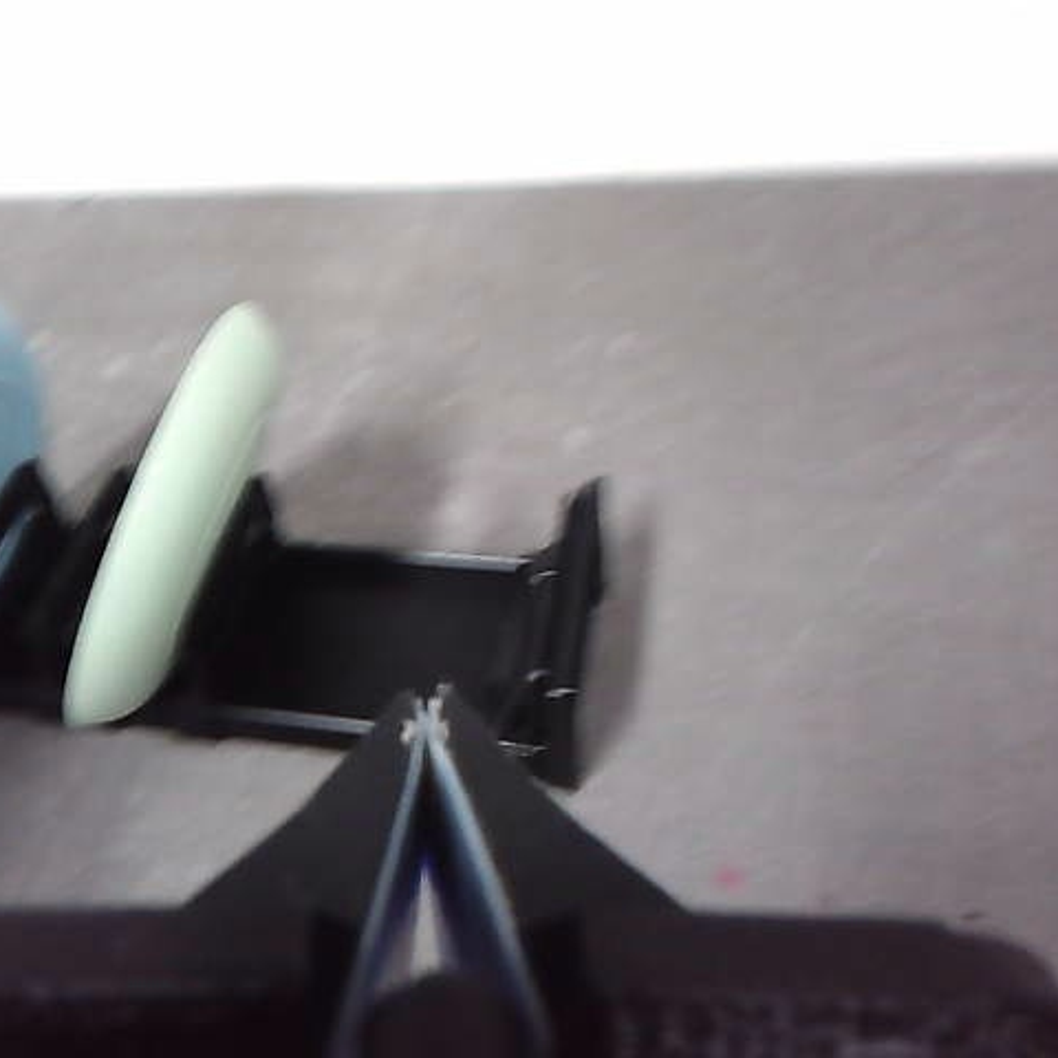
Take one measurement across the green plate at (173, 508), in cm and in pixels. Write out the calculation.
Physical span: about 18.9 cm
Opposite edges: (89, 726), (262, 311)
Apparent span = sqrt((262 - 89)^2 + (726 - 311)^2) = 450 px
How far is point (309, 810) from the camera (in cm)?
9.6
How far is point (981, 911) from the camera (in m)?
0.382
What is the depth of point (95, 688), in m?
0.395
